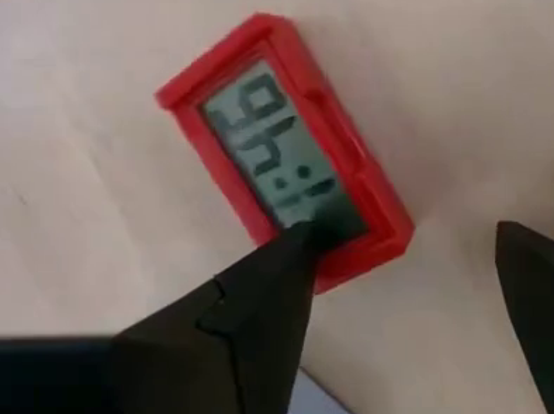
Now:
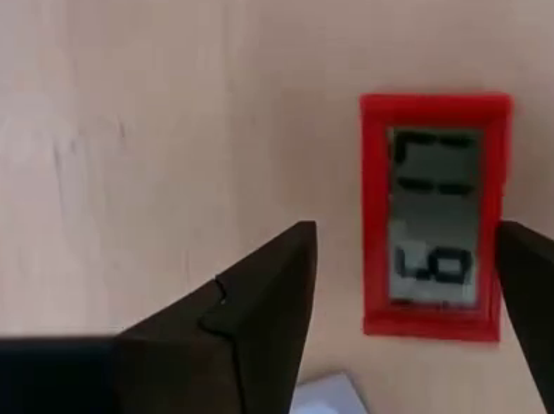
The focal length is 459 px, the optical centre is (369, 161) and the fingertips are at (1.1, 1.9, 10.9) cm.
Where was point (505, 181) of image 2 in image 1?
[325, 89]
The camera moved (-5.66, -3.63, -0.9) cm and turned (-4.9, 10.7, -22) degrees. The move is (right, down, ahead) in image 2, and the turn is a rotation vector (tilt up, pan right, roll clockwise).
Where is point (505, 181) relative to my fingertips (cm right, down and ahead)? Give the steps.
Same point in image 1: (325, 89)
Lens distortion: small
Without the rotation = (325, 89) rotated by (4.9, -10.7, 22) degrees = (276, 17)
Parallax in x = 276 - 505 = -229 px
Pixels from centre = 276 - 369 = -93 px
Depth = (focal length * move right - pixels from centre * move ahead) / parallax = (459 * (-5.66) - (-93) * (-0.9)) / (-229) = (-2597.94 - 83.7) / (-229) = -2681.64 / (-229) = 11.7 cm
Right of the camera = (x - centre x) * depth / focal length = (505 - 369) * 11.7 / 459 = 3.5 cm
Down from the camera = (y - centre y) * depth / focal length = (181 - 161) * 11.7 / 459 = 0.5 cm
Offset = (right, down, depth) - fingertips = (3.5, 0.5, 11.7) - (1.1, 1.9, 10.9) = (2.4, -1.4, 0.8) cm
Between the fingers? maybe
